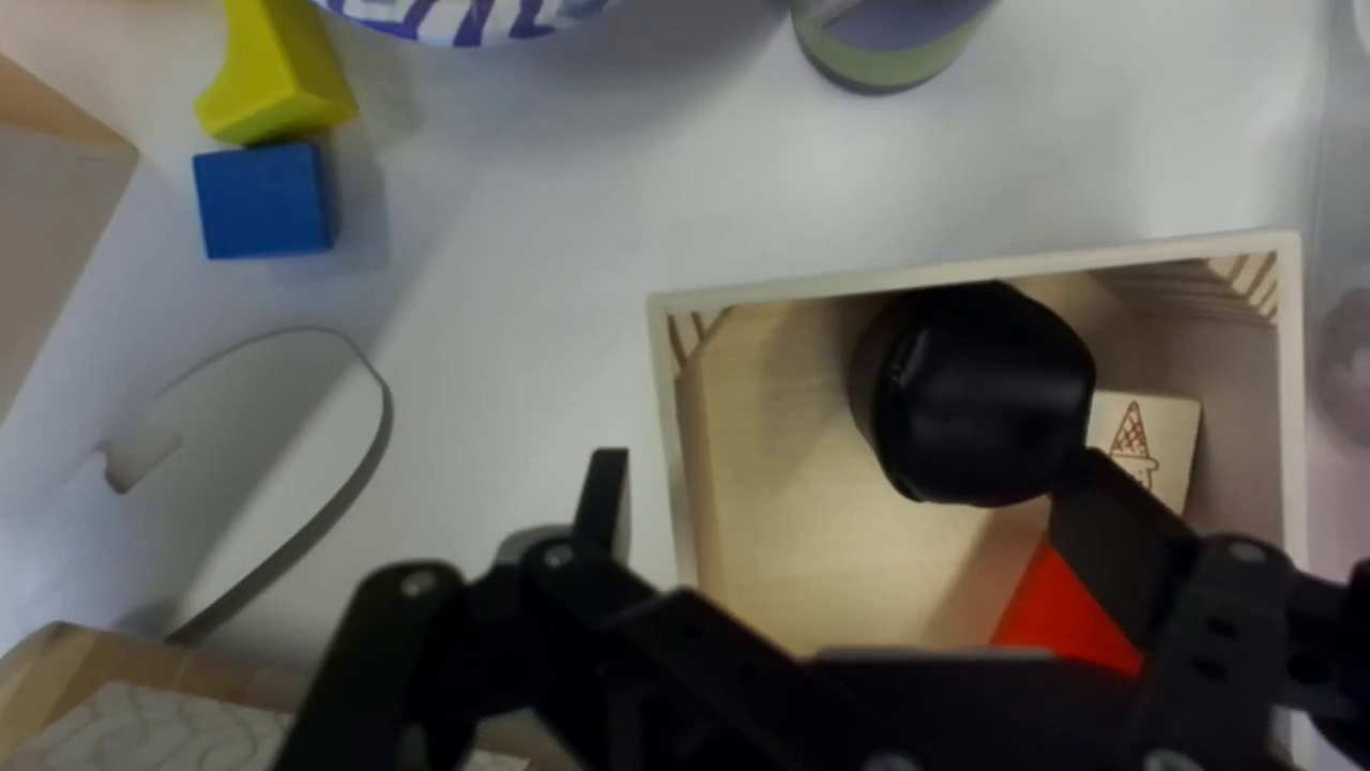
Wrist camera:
The blue block at (264,201) — how wide is it in reality? (in inches) 1.4 inches
Please tell me whether the bench at (503,322) or the pale block at (1145,444) is farther from the camera. the bench
The blue block at (264,201) — depth? (in inches) 8.6 inches
How far from the camera would you say the wooden box at (787,472) is? (in inches) 9.1 inches
